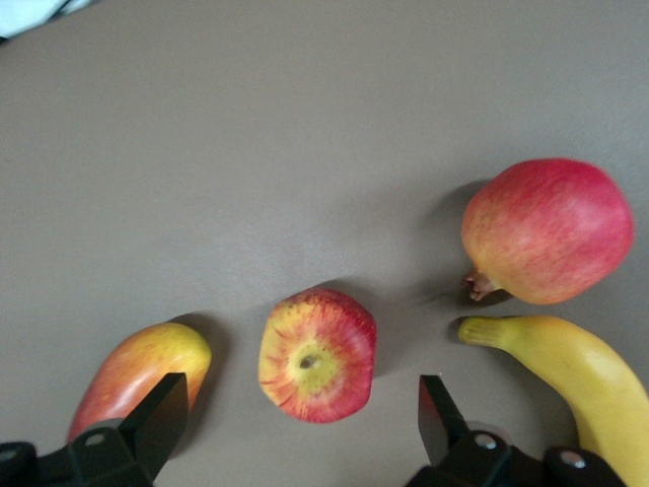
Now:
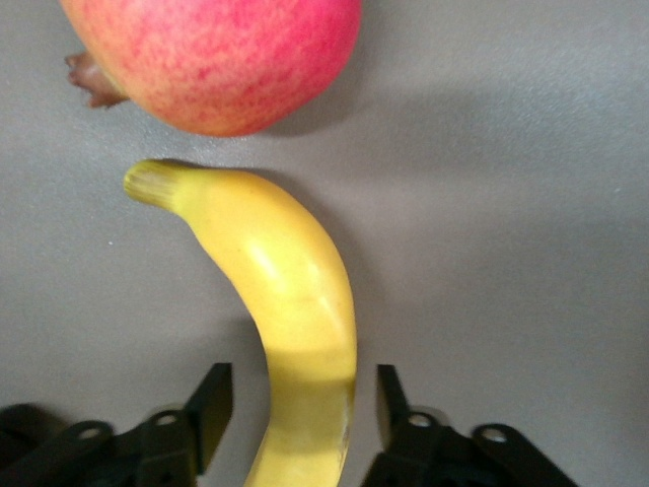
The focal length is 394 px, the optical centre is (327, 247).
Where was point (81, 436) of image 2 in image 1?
on the gripper
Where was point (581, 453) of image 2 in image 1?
out of view
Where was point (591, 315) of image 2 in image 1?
out of view
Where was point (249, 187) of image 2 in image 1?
[556, 325]
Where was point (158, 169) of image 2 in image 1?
[487, 323]
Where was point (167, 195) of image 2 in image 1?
[496, 337]
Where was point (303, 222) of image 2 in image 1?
[598, 341]
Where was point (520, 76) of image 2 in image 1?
out of view
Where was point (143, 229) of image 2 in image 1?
[462, 361]
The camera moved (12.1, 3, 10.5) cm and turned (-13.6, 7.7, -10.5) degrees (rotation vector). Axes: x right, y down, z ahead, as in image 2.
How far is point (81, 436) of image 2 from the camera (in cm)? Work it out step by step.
Same point in image 1: it moves with the camera, so can't triangulate
Depth ~ 10.3 cm
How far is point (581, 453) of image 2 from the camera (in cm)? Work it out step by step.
Same point in image 1: out of view, so can't triangulate
Depth ~ 18.9 cm
